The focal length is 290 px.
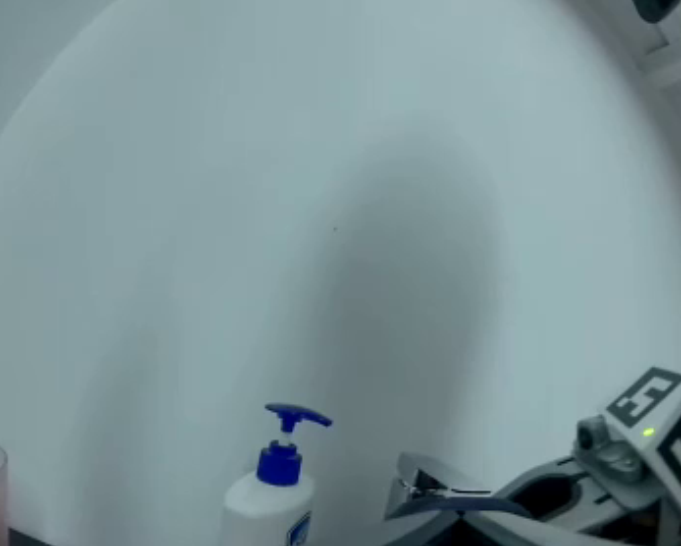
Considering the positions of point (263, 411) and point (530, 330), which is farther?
point (530, 330)

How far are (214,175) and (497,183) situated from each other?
367 millimetres

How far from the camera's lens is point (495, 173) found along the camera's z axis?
41.8 cm

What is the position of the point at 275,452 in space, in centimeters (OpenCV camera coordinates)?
(-5.2, 11.7, 18.7)

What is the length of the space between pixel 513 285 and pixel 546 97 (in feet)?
1.527

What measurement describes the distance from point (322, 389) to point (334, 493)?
0.369 feet

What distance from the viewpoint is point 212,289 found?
296 millimetres

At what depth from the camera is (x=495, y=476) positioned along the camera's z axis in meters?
0.296

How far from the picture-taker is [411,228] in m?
0.358

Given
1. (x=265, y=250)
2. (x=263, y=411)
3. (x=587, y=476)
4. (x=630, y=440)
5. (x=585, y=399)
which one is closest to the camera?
(x=630, y=440)

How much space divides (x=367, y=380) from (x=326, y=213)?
0.183 meters

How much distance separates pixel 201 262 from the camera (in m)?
0.300

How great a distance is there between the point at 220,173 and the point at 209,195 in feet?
0.084

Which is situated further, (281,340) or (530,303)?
(530,303)

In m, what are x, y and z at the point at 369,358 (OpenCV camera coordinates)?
(0.028, 0.089, 0.309)

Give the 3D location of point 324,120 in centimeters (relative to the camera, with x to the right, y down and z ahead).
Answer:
(-2.6, -17.9, 36.7)

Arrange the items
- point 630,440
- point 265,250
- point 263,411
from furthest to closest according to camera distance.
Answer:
1. point 265,250
2. point 263,411
3. point 630,440

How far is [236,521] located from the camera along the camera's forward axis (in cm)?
14.7

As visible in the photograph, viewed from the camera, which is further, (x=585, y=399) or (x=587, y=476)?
(x=585, y=399)

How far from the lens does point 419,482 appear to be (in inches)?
7.96

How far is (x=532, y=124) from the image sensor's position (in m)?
0.480

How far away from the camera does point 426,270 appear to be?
350 millimetres

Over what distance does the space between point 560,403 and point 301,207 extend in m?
0.468
